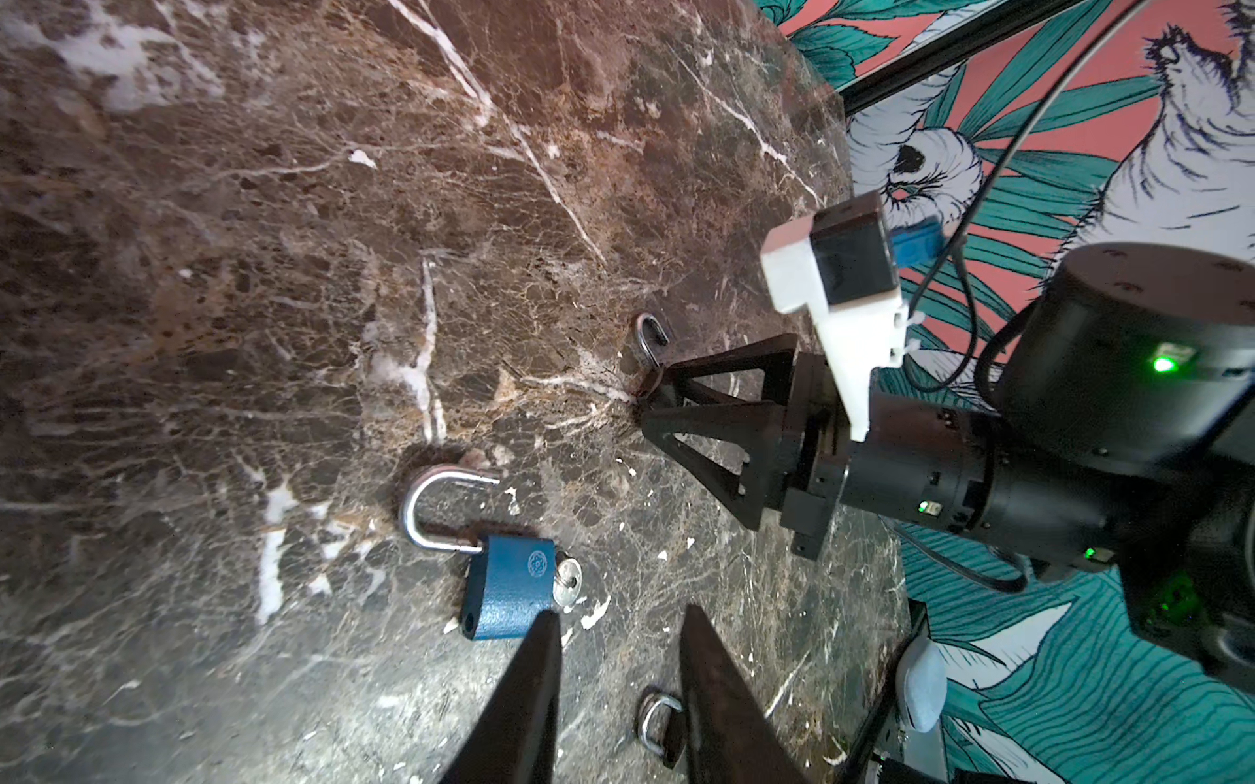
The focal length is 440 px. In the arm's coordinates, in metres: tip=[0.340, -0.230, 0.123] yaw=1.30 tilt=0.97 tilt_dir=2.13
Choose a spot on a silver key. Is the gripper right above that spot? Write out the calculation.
Silver key: pixel (567, 580)
Where the gripper would land: (411, 561)
Offset right in the picture ≈ 0.071 m
Offset up in the picture ≈ -0.017 m
Picture right, in the arm's axes = (cos(yaw), sin(yaw)) = (cos(1.30), sin(1.30)) = (0.267, 0.964)
Picture up, in the arm's axes = (-sin(yaw), cos(yaw)) = (-0.964, 0.267)
Move = offset right × picture right + offset up × picture up = 0.071 × (0.267, 0.964) + (-0.017) × (-0.964, 0.267) = (0.035, 0.064) m
Goal = tip + move = (0.340, -0.230) + (0.035, 0.064) = (0.375, -0.166) m
Length of the move = √(0.035² + 0.064²) = 0.073 m
Lined up (within 0.02 m)? 0.073 ≥ 0.02, so no
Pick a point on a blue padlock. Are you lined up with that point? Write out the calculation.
Blue padlock: pixel (505, 590)
Where the gripper would land: (411, 561)
Offset right in the picture ≈ 0.032 m
Offset up in the picture ≈ -0.012 m
Picture right, in the arm's axes = (cos(yaw), sin(yaw)) = (cos(1.30), sin(1.30)) = (0.267, 0.964)
Picture up, in the arm's axes = (-sin(yaw), cos(yaw)) = (-0.964, 0.267)
Move = offset right × picture right + offset up × picture up = 0.032 × (0.267, 0.964) + (-0.012) × (-0.964, 0.267) = (0.020, 0.028) m
Goal = tip + move = (0.340, -0.230) + (0.020, 0.028) = (0.360, -0.202) m
Length of the move = √(0.020² + 0.028²) = 0.034 m
Lined up (within 0.02 m)? 0.034 ≥ 0.02, so no
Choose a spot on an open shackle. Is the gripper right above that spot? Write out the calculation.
Open shackle: pixel (649, 335)
Where the gripper would land: (411, 561)
Offset right in the picture ≈ 0.136 m
Offset up in the picture ≈ 0.111 m
Picture right, in the arm's axes = (cos(yaw), sin(yaw)) = (cos(1.30), sin(1.30)) = (0.267, 0.964)
Picture up, in the arm's axes = (-sin(yaw), cos(yaw)) = (-0.964, 0.267)
Move = offset right × picture right + offset up × picture up = 0.136 × (0.267, 0.964) + 0.111 × (-0.964, 0.267) = (-0.071, 0.161) m
Goal = tip + move = (0.340, -0.230) + (-0.071, 0.161) = (0.269, -0.069) m
Length of the move = √((-0.071)² + 0.161²) = 0.176 m
Lined up (within 0.02 m)? 0.176 ≥ 0.02, so no
